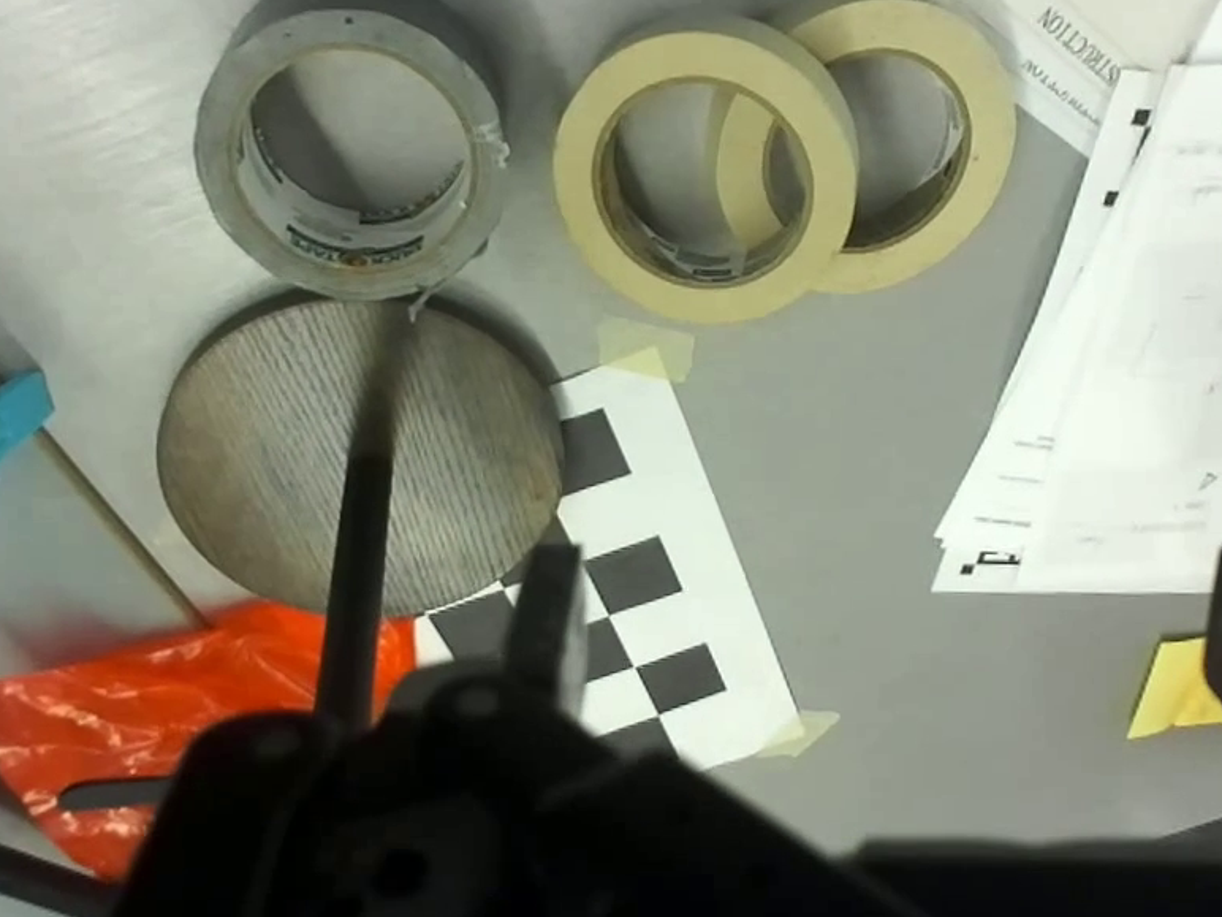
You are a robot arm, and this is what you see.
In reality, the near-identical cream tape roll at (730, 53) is 11 cm wide.
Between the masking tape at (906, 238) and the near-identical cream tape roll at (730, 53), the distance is 12 cm.
